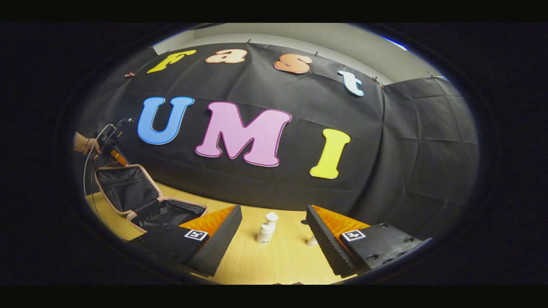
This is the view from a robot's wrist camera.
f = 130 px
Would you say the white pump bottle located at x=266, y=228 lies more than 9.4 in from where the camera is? Yep
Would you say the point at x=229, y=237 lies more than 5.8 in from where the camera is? Nope
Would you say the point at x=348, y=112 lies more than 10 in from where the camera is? Yep
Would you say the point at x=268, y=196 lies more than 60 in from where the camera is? Nope
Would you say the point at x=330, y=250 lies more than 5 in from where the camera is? Nope
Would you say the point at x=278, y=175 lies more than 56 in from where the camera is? Nope
